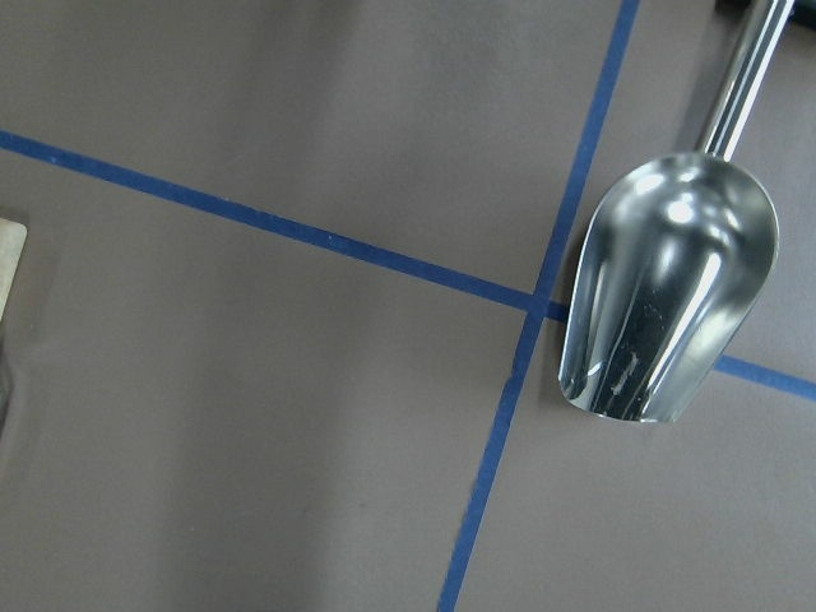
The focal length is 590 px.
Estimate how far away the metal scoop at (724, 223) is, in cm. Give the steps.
True size ≈ 8.5 cm
Edges: (628, 175), (777, 249)
Size in pixels = √((777 - 628)² + (249 - 175)²) = 166 px
Depth = focal length × true size / size in pixels = 590 × 8.5 / 166 = 30.2 cm
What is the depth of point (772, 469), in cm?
34.6
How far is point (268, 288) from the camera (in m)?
0.337
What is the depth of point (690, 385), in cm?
32.2
